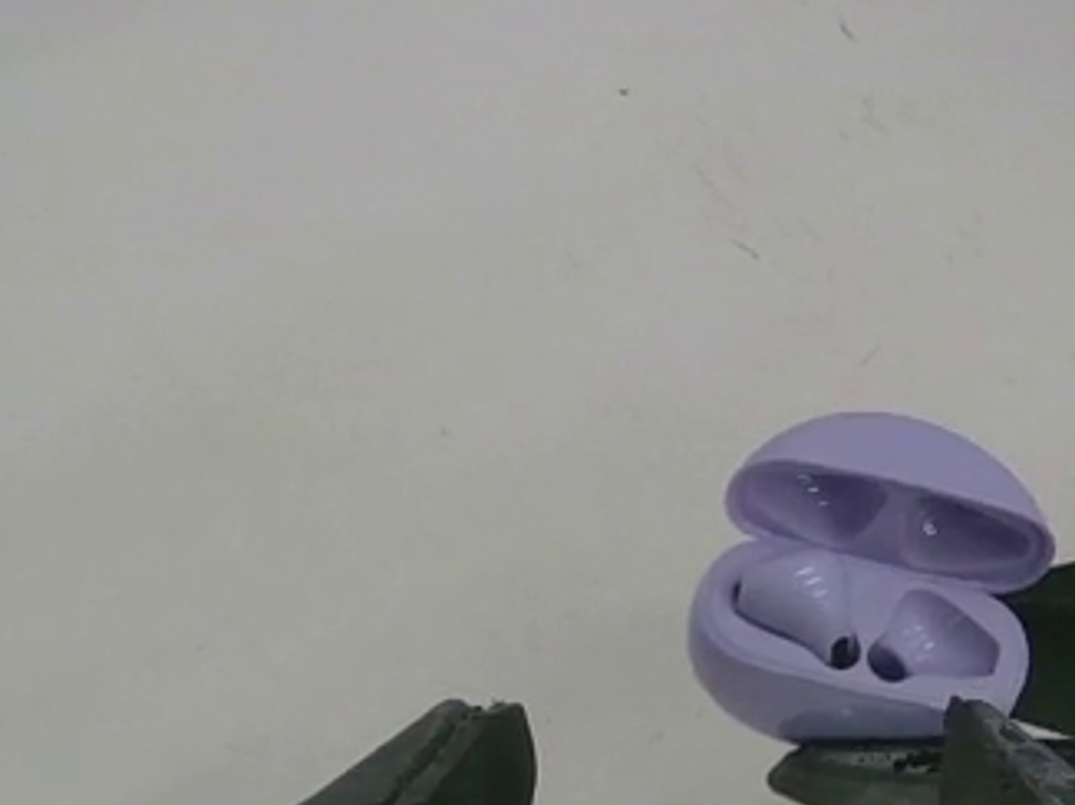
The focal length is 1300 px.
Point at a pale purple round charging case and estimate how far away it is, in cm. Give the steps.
Position in the image: (885, 526)
Edge pixels: (838, 738), (908, 419)
Size in the image = sqrt((908 - 838)^2 + (738 - 419)^2) = 327 px
True size ≈ 4.8 cm
Distance = focal length * true size / size in the image = 1300 * 4.8 / 327 = 19.1 cm
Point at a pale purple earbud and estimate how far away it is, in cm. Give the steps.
Position in the image: (796, 595)
Edge pixels: (753, 567), (852, 621)
Size in the image = sqrt((852 - 753)^2 + (621 - 567)^2) = 113 px
True size ≈ 1.6 cm
Distance = focal length * true size / size in the image = 1300 * 1.6 / 113 = 18.4 cm
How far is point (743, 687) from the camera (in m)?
0.188
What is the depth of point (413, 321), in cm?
47.9
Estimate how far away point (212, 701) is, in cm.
39.7
